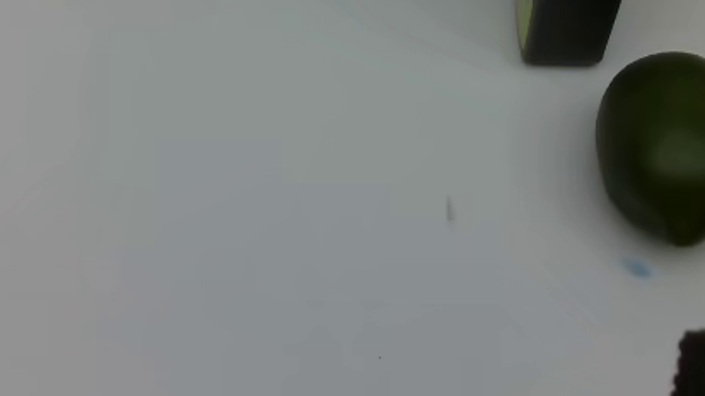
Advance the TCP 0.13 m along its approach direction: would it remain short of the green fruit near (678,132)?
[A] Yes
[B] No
[A] Yes
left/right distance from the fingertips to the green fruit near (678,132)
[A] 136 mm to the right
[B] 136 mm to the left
[A] 136 mm to the right
